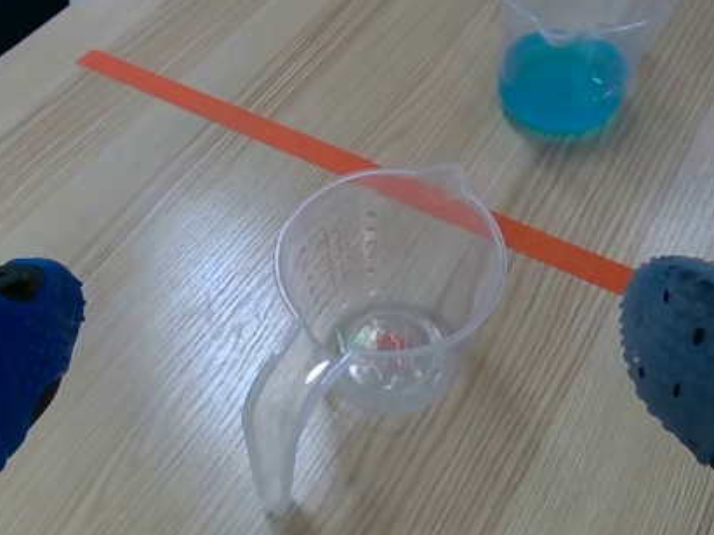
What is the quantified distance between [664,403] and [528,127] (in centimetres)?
36.3

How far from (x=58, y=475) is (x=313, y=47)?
337mm

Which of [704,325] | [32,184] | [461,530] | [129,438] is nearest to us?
[704,325]

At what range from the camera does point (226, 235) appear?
0.398m

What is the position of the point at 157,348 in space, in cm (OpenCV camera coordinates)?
(-10.6, 4.3, 35.6)

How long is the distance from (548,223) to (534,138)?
0.069m

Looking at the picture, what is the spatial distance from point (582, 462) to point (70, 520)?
234mm

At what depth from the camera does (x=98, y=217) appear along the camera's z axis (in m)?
0.410

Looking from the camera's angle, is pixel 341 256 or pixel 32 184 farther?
pixel 32 184

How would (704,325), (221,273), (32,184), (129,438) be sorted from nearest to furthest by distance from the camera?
(704,325)
(129,438)
(221,273)
(32,184)

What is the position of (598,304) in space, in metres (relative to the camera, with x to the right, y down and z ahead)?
(0.124, 0.019, 0.364)

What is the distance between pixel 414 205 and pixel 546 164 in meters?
0.142

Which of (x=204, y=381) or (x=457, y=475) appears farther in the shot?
(x=204, y=381)

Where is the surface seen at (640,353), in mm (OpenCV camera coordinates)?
(42, 13, 105)

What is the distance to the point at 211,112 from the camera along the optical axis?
0.462m

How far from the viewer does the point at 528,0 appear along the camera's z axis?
1.412 feet

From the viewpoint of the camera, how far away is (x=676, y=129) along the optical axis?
17.15 inches

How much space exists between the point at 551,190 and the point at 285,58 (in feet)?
0.701

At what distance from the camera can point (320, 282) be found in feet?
1.110

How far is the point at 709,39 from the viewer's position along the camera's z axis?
1.592 ft

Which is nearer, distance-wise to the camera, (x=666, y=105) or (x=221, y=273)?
(x=221, y=273)

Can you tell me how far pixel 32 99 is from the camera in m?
0.478

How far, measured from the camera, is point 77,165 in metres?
0.437
